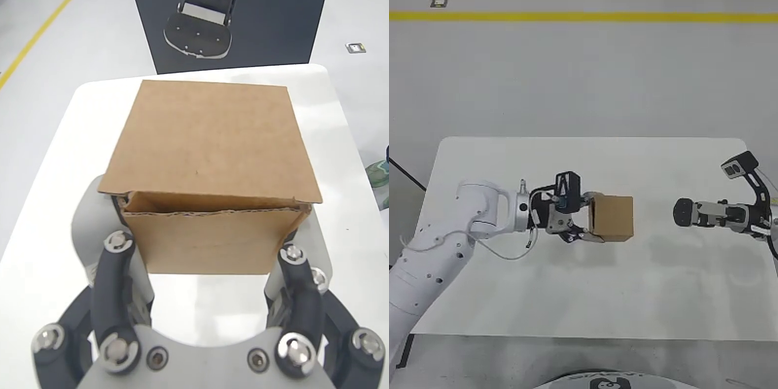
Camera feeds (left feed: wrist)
- Jaw opening for the carton at (206, 151)?
- 8.2 centimetres
